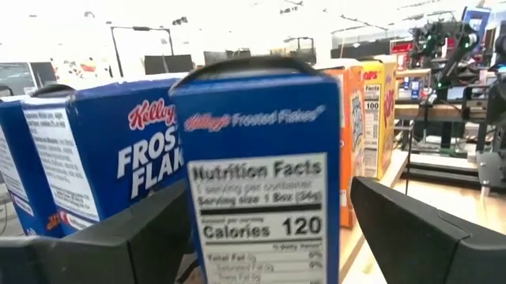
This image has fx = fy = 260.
(1) Which horizontal and vertical shift centers the end effector on the foremost blue box at x=258, y=115 (centimeters)? Leave out the unit. Count left and down as positive.
Solution: (0.9, -4.1)
(2) How much further along its pointing direction must the tool tip go to reach the level of the yellow box at x=380, y=66 (centimeters)? Leave out the unit.
Solution: 15.6
(3) In the image from the wrist camera, what shift lines the gripper up on the orange box at x=346, y=69 (centimeters)? Leave out the unit. Use signs: + is left and down.
Solution: (-5.0, -4.4)
(4) My fingers vs the yellow box at x=380, y=66: how far apart, left to right (centimeters)? Leave out the unit. Count left as positive.
Solution: -10.9
(5) up or down in the picture so the gripper points at the yellow box at x=380, y=66
Solution: up
